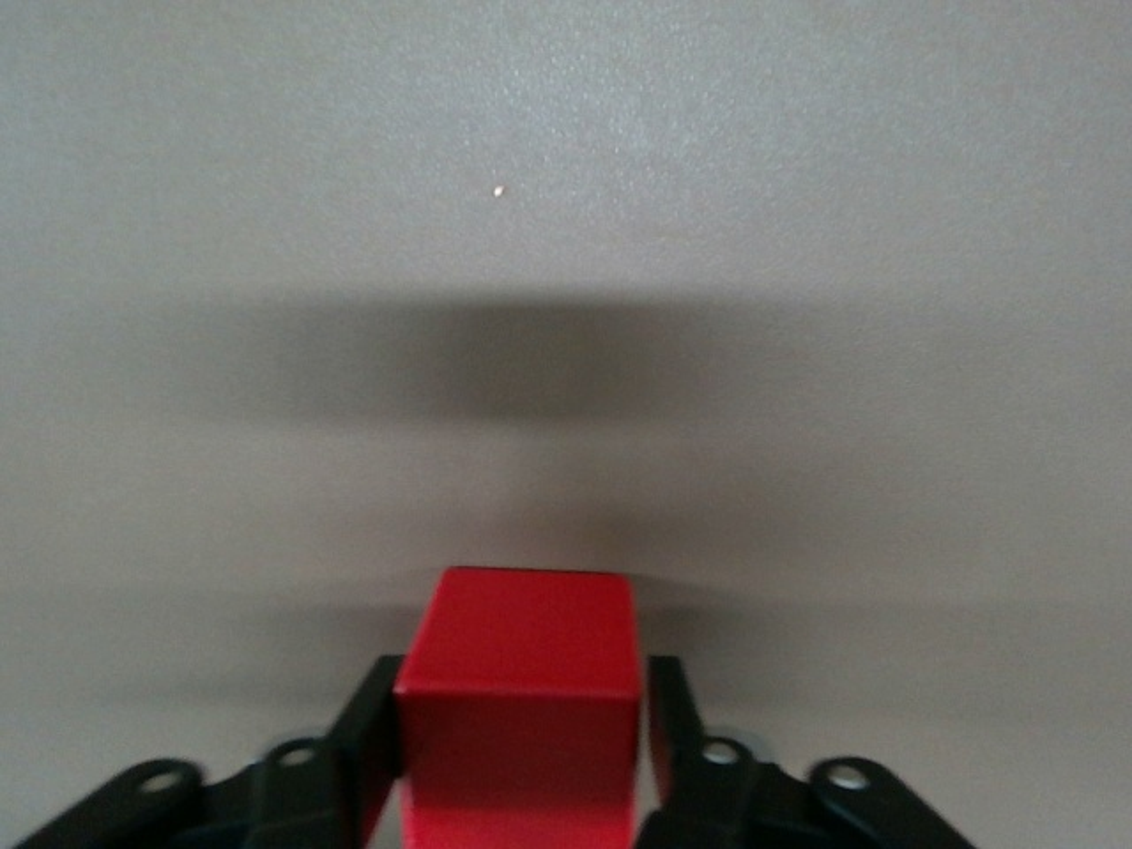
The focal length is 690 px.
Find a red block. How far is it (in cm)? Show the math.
Pixel: (520, 671)
Endpoints: (398, 708), (637, 708)
Size in pixels = 637 - 398 = 239 px
Real size ≈ 4.6 cm
Distance = focal length × real size / size in pixels = 690 × 4.6 / 239 = 13.3 cm
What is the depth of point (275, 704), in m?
0.189
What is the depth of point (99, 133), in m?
0.147
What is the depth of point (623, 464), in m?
0.167
